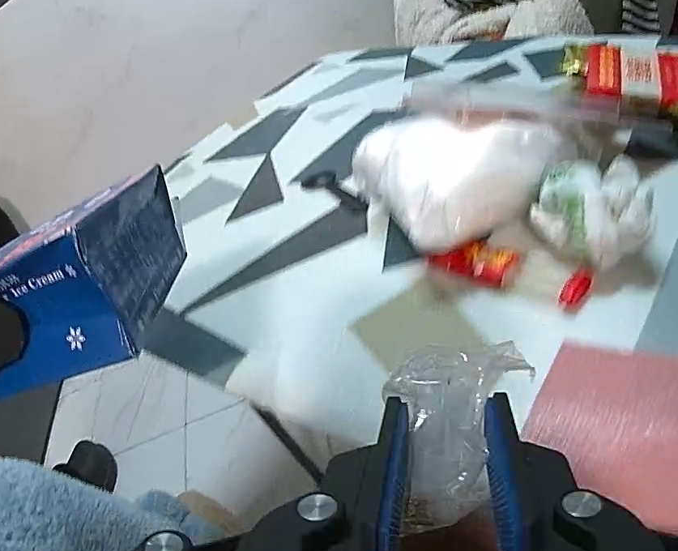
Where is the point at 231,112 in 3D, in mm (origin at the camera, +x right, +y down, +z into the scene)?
(-293, -419, 1237)

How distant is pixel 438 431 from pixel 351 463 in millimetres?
45

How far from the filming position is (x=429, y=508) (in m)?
0.128

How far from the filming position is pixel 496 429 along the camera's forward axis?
103 mm

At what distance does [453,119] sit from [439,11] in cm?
86.1

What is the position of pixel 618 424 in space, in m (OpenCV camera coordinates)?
(0.098, 0.054, 0.152)

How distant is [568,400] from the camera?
16.9 cm

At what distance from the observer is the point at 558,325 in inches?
7.82

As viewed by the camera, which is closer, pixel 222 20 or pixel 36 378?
pixel 36 378

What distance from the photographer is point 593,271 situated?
209 mm

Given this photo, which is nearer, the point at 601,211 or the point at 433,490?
the point at 433,490

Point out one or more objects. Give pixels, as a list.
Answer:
- crumpled clear plastic wrapper (445,410)

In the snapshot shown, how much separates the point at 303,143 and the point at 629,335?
15.41 inches

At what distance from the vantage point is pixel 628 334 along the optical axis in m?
0.179

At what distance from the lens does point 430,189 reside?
22.8cm

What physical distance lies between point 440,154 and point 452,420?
5.66 inches

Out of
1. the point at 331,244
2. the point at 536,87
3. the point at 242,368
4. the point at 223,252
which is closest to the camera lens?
the point at 242,368

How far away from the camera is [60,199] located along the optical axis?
1261 mm
